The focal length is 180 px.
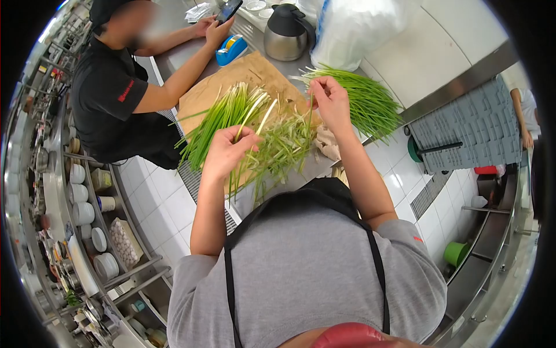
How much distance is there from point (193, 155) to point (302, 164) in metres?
0.295

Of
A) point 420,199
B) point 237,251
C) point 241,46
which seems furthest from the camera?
point 420,199

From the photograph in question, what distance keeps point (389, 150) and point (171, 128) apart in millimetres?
1698

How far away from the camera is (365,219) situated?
326mm

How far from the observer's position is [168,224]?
137.0 cm

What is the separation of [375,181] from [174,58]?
781 mm

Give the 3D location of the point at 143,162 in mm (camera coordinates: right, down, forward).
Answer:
(-1287, -159, 1406)

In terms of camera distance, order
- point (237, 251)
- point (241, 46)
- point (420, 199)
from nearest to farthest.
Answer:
point (237, 251)
point (241, 46)
point (420, 199)

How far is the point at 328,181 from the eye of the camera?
1.571 feet

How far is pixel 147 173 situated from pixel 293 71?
158.0 cm

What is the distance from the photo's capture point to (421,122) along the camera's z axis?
1049 millimetres

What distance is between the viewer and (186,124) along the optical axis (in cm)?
47.6

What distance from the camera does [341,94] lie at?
0.875ft

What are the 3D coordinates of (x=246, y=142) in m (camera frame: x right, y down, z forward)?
(-0.042, -0.055, 0.266)

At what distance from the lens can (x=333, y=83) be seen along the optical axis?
269 mm

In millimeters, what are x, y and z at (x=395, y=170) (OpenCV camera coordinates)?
(1148, -78, 1409)

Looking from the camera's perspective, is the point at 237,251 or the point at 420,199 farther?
the point at 420,199

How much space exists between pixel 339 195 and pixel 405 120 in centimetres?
35.0

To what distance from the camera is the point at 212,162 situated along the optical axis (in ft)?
0.875

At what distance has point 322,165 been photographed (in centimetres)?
47.2

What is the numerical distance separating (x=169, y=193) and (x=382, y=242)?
158.3cm

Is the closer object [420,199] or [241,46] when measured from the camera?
[241,46]
